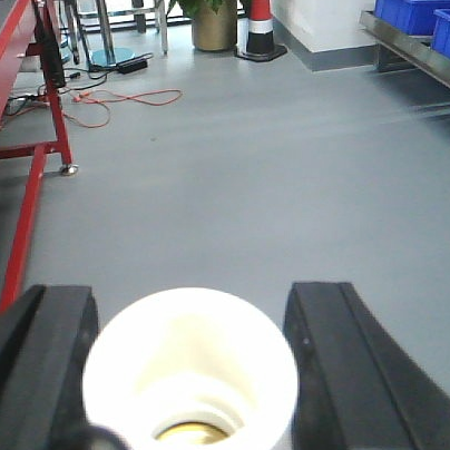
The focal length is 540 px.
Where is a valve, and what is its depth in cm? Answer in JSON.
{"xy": [193, 346], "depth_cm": 12.3}
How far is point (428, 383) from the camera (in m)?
0.089
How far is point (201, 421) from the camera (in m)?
0.117
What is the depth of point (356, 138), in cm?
233.9
